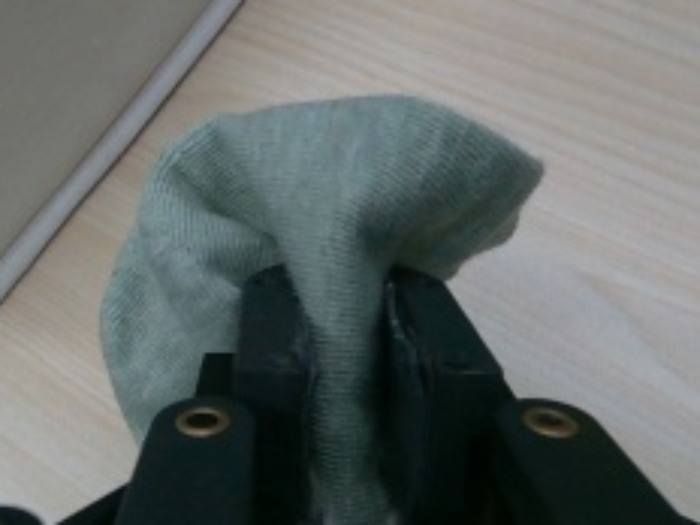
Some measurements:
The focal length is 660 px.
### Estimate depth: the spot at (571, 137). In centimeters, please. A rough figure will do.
I'd say 25 cm.

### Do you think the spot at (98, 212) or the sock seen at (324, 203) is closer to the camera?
Pretty sure it's the sock seen at (324, 203).

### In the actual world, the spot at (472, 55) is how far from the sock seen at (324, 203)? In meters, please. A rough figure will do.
About 0.20 m, straight-line.

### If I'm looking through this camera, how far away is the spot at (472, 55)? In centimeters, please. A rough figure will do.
Maybe 27 cm.

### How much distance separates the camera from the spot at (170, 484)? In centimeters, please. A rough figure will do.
6 cm or so.

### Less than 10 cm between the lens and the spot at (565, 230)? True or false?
False

